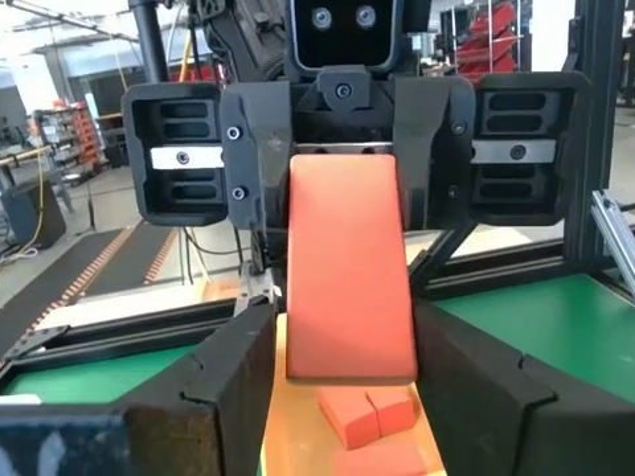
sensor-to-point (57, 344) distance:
21.6 inches
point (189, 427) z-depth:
1.9 inches
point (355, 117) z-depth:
7.1 inches
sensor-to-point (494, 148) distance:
6.8 inches
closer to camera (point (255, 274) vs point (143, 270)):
point (255, 274)
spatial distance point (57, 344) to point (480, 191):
22.6 inches
